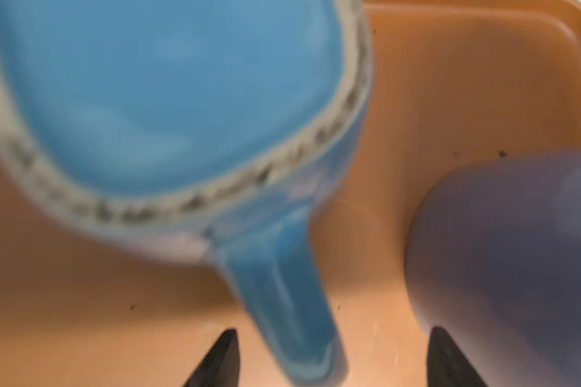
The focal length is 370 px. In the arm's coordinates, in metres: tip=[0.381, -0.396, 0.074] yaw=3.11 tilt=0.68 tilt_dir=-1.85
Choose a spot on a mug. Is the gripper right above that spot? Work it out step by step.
Mug: pixel (161, 35)
Spot straight below the gripper: (301, 303)
Error right in the picture ~ -0.033 m
Error up in the picture ~ 0.055 m
Picture right, in the arm's axes = (cos(yaw), sin(yaw)) = (cos(3.11), sin(3.11)) = (-1.000, 0.032)
Picture up, in the arm's axes = (-sin(yaw), cos(yaw)) = (-0.032, -1.000)
Move = error right * picture right + error up * picture up = -0.033 * (-1.000, 0.032) + 0.055 * (-0.032, -1.000) = (0.031, -0.056) m
New position = tip + move = (0.381, -0.396) + (0.031, -0.056) = (0.412, -0.452) m
Length of the move = sqrt(0.031**2 + (-0.056)**2) = 0.064 m
Lined up (within 0.02 m)? 0.064 >= 0.02, so no
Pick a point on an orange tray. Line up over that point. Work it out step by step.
Orange tray: pixel (0, 343)
Spot straight below the gripper: (301, 303)
Error right in the picture ~ -0.103 m
Error up in the picture ~ -0.007 m
Picture right, in the arm's axes = (cos(yaw), sin(yaw)) = (cos(3.11), sin(3.11)) = (-1.000, 0.032)
Picture up, in the arm's axes = (-sin(yaw), cos(yaw)) = (-0.032, -1.000)
Move = error right * picture right + error up * picture up = -0.103 * (-1.000, 0.032) + (-0.007) * (-0.032, -1.000) = (0.103, 0.004) m
New position = tip + move = (0.381, -0.396) + (0.103, 0.004) = (0.484, -0.392) m
Length of the move = sqrt(0.103**2 + 0.004**2) = 0.103 m
Lined up before the move (within 0.02 m)? 0.103 >= 0.02, so no
